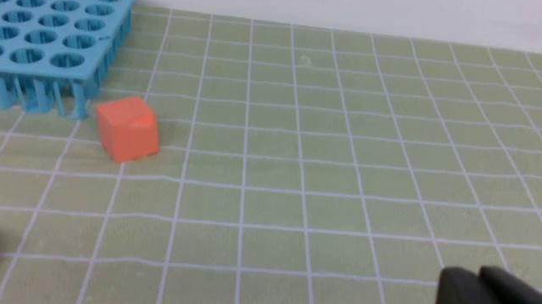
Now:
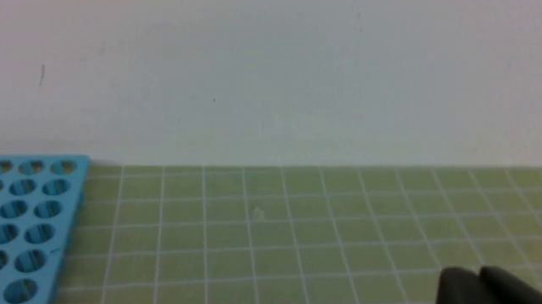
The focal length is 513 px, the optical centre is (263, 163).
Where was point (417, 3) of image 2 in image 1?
out of view
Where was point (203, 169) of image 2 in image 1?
[251, 22]
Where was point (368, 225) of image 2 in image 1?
[417, 83]
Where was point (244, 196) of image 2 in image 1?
[291, 46]
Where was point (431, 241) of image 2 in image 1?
[483, 103]
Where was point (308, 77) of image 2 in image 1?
out of view
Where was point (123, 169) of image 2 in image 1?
[171, 11]
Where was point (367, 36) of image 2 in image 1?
out of view
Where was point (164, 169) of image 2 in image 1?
[212, 17]
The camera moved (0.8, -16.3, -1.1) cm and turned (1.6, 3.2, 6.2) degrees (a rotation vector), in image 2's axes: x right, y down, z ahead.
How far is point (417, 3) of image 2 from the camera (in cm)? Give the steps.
Same point in image 1: out of view, so can't triangulate
Depth ≈ 55.6 cm
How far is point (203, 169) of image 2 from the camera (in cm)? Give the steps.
Same point in image 1: (251, 22)
Lens distortion: small
Without the rotation = (251, 22) rotated by (-1.6, -3.2, -6.2) degrees = (208, 40)
Disparity in y = 40 - 169 = -129 px
Pixels from centre = 40 - 163 = -123 px
Depth = (focal length × move down - pixels from centre × move ahead) / disparity = (513 × (-16.3) - (-123) × (-1.1)) / (-129) = (-8361.9 - 135.3) / (-129) = -8497.2 / (-129) = 65.9 cm
